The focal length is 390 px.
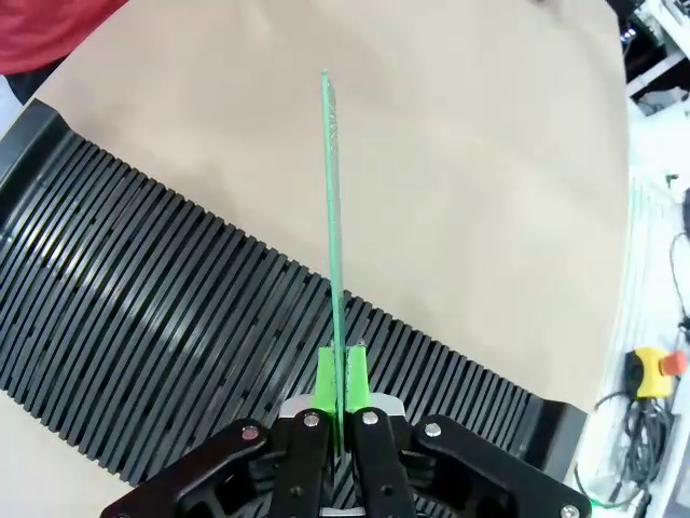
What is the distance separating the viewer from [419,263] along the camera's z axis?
0.963 feet

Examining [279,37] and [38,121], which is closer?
[38,121]

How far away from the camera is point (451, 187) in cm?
31.9

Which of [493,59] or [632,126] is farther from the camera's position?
[632,126]

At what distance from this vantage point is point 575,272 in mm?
339

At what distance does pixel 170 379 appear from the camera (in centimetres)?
21.0

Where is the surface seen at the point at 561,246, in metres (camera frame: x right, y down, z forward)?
(0.211, -0.018, 0.341)

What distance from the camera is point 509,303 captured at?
30.9cm

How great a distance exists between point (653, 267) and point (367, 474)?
799 mm

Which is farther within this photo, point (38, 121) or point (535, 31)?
point (535, 31)

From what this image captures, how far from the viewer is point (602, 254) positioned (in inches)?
14.09

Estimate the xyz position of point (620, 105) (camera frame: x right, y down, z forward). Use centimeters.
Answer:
(41.8, -24.2, 45.2)

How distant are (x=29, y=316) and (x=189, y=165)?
0.511 feet

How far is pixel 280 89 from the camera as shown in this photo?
0.298m

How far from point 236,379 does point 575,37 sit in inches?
25.61

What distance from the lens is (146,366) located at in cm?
20.8

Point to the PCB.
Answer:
(333, 215)

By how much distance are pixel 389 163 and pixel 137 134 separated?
201mm
